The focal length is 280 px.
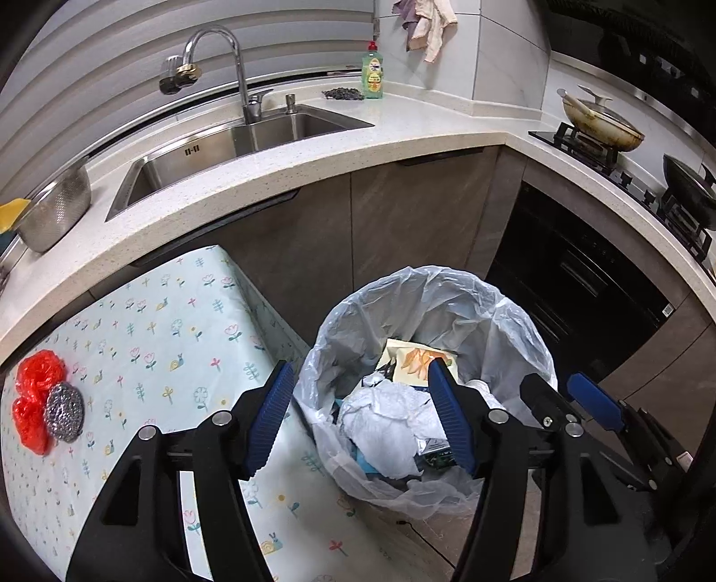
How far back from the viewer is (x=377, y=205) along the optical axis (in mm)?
547

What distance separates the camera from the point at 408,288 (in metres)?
0.307

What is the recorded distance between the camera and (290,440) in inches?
7.50

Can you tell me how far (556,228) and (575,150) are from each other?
11.70 inches

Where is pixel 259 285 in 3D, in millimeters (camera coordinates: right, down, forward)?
(-190, -10, 506)

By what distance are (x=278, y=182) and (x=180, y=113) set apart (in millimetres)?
626

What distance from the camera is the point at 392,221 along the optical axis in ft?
1.990

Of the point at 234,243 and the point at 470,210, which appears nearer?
the point at 234,243

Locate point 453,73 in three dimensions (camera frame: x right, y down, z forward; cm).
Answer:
(29.2, -67.3, 62.0)

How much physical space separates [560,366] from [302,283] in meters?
0.916

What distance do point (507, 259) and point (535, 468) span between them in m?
0.903

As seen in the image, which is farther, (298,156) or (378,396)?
(298,156)

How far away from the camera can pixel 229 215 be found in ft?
1.208

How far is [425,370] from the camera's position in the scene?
357 mm

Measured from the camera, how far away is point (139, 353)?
0.235 meters

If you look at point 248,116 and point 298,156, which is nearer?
point 298,156

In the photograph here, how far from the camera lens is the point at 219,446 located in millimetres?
62

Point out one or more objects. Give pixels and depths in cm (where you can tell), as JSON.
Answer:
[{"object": "steel scouring ball", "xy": [65, 412]}, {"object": "flowered cloth", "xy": [157, 340], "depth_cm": 24.8}, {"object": "steel colander", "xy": [58, 211]}, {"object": "clear plastic bag", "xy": [515, 323]}, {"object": "snack wrapper", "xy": [416, 358], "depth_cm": 36.6}, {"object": "red plastic bag", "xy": [34, 403]}]
